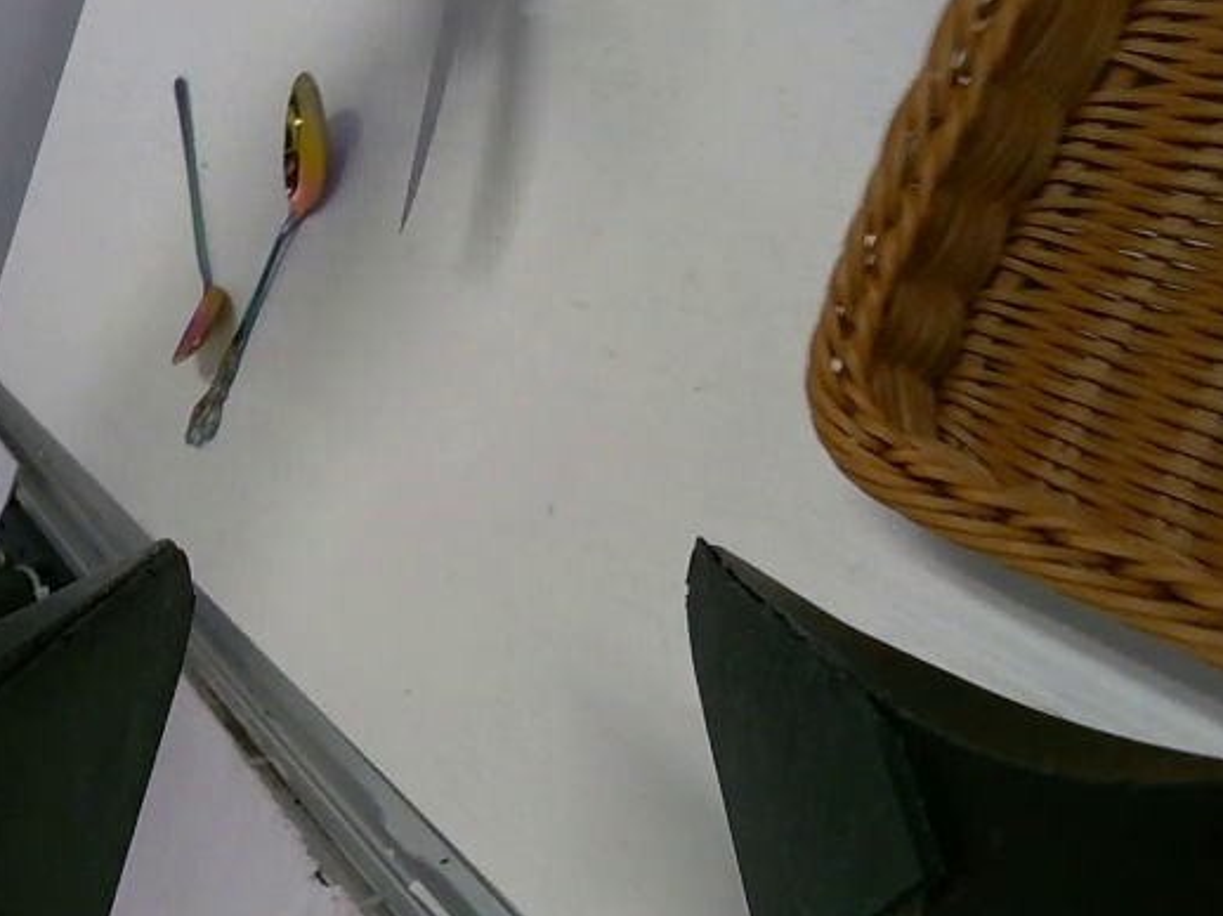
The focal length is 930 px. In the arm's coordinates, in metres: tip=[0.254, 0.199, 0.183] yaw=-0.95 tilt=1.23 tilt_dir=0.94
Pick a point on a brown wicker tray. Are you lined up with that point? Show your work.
Brown wicker tray: pixel (1068, 305)
Spot straight below the gripper: (829, 610)
Gap right in the image ≈ 0.073 m
Gap up in the image ≈ 0.076 m
Image right, in the arm's axes = (cos(yaw), sin(yaw)) = (cos(-0.95), sin(-0.95)) = (0.582, -0.813)
Image up, in the arm's axes = (-sin(yaw), cos(yaw)) = (0.813, 0.582)
Move = gap right × image right + gap up × image up = 0.073 × (0.582, -0.813) + 0.076 × (0.813, 0.582) = (0.104, -0.015) m
Target = tip + move = (0.254, 0.199) + (0.104, -0.015) = (0.358, 0.184) m
Distance to move = √(0.104² + (-0.015)²) = 0.105 m
Lined up (within 0.02 m)? 0.105 ≥ 0.02, so no
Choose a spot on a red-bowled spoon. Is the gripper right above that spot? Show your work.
Red-bowled spoon: pixel (204, 319)
Spot straight below the gripper: (829, 610)
Gap right in the image ≈ -0.319 m
Gap up in the image ≈ 0.166 m
Image right, in the arm's axes = (cos(yaw), sin(yaw)) = (cos(-0.95), sin(-0.95)) = (0.582, -0.813)
Image up, in the arm's axes = (-sin(yaw), cos(yaw)) = (0.813, 0.582)
Move = gap right × image right + gap up × image up = -0.319 × (0.582, -0.813) + 0.166 × (0.813, 0.582) = (-0.051, 0.356) m
Target = tip + move = (0.254, 0.199) + (-0.051, 0.356) = (0.203, 0.555) m
Distance to move = √((-0.051)² + 0.356²) = 0.360 m
Lined up (within 0.02 m)? 0.360 ≥ 0.02, so no
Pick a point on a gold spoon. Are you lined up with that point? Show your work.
Gold spoon: pixel (305, 138)
Spot straight below the gripper: (829, 610)
Gap right in the image ≈ -0.222 m
Gap up in the image ≈ 0.230 m
Image right, in the arm's axes = (cos(yaw), sin(yaw)) = (cos(-0.95), sin(-0.95)) = (0.582, -0.813)
Image up, in the arm's axes = (-sin(yaw), cos(yaw)) = (0.813, 0.582)
Move = gap right × image right + gap up × image up = -0.222 × (0.582, -0.813) + 0.230 × (0.813, 0.582) = (0.058, 0.314) m
Target = tip + move = (0.254, 0.199) + (0.058, 0.314) = (0.312, 0.513) m
Distance to move = √(0.058² + 0.314²) = 0.319 m
Lined up (within 0.02 m)? 0.319 ≥ 0.02, so no
